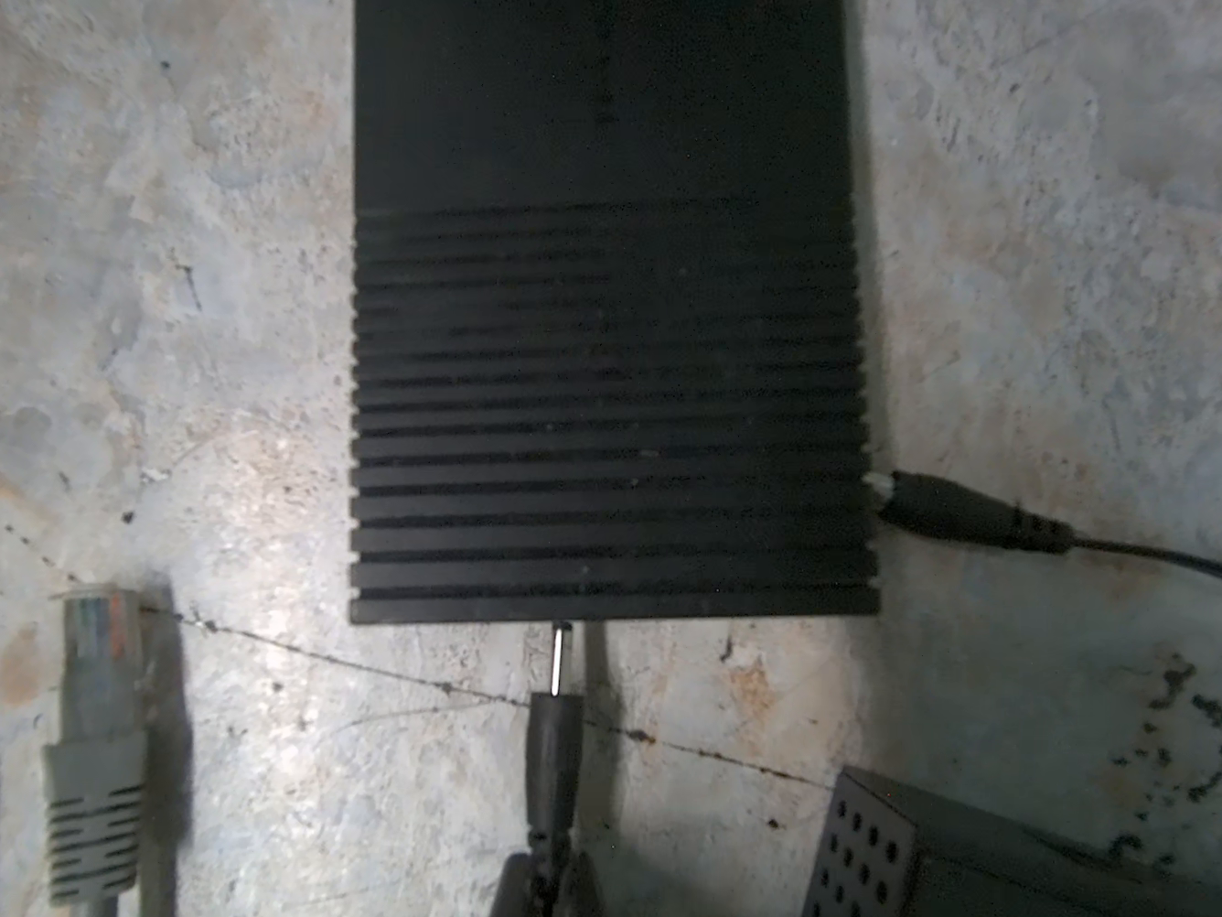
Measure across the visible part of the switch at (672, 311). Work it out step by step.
Physical span ≈ 6.7 cm
Edges: (355, 311), (860, 311)
Span in pixels = 860 - 355 = 505 px
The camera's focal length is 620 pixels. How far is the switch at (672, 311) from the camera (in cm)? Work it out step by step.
Distance from the camera = focal length * physical span / span in pixels = 620 * 6.7 / 505 = 8.2 cm
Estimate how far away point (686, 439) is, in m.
0.08
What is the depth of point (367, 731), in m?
0.10
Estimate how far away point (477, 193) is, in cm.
8.3
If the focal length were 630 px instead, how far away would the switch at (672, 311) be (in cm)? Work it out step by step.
Distance from the camera = focal length * physical span / span in pixels = 630 * 6.7 / 505 = 8.4 cm
